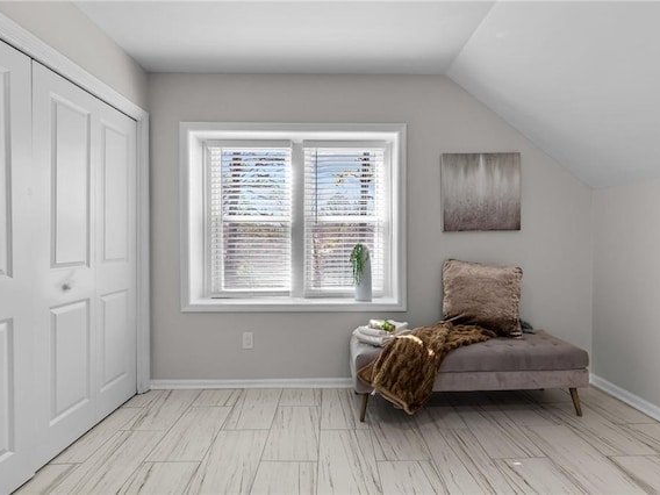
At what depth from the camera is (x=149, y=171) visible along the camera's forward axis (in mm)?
3409

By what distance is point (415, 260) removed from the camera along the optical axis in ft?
11.4

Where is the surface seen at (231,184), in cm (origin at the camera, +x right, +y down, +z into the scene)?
(-80, -52, 369)

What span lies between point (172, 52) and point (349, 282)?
2145mm

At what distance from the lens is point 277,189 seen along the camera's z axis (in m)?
3.68

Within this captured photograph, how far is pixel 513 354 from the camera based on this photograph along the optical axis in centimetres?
283

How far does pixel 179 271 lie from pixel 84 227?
940 millimetres

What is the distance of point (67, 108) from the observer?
2436mm

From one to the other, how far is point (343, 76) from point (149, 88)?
1.48 meters

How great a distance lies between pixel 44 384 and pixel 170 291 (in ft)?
4.19

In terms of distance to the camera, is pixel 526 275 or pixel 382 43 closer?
pixel 382 43

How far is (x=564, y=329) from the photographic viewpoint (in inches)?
139

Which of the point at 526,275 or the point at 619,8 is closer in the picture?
the point at 619,8

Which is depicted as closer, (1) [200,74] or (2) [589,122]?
(2) [589,122]

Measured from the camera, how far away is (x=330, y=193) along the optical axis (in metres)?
3.70

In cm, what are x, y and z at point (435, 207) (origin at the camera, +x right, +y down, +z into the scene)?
(81, -31, 348)

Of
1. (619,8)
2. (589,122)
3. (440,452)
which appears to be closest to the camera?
(619,8)

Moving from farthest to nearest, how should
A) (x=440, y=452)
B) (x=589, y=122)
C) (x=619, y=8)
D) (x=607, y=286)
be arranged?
(x=607, y=286)
(x=589, y=122)
(x=440, y=452)
(x=619, y=8)

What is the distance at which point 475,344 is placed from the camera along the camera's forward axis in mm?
2920

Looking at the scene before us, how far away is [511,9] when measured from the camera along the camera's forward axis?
242 cm

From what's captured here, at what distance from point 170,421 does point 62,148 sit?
68.2 inches

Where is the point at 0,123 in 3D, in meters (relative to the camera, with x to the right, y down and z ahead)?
(-1.42, -0.53, 1.94)

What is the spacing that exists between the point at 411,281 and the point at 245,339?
1352 mm
